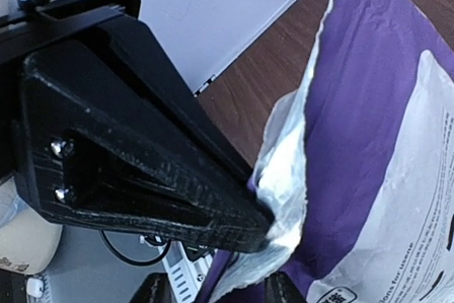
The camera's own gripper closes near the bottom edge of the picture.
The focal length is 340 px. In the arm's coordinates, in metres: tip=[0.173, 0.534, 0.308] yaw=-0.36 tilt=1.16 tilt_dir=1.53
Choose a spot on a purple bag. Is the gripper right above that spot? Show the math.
Purple bag: pixel (379, 146)
Spot straight below the gripper: (217, 288)
Error right in the image ≈ 0.053 m
Error up in the image ≈ 0.036 m
Image right, in the arm's axes = (cos(yaw), sin(yaw)) = (cos(-0.36), sin(-0.36)) = (0.936, -0.352)
Image up, in the arm's axes = (-sin(yaw), cos(yaw)) = (0.352, 0.936)
Move = error right × image right + error up × image up = 0.053 × (0.936, -0.352) + 0.036 × (0.352, 0.936) = (0.062, 0.015) m
New position = tip + move = (0.173, 0.534) + (0.062, 0.015) = (0.235, 0.549) m
Distance to move = √(0.062² + 0.015²) = 0.064 m
Lined up (within 0.02 m)? 0.064 ≥ 0.02, so no
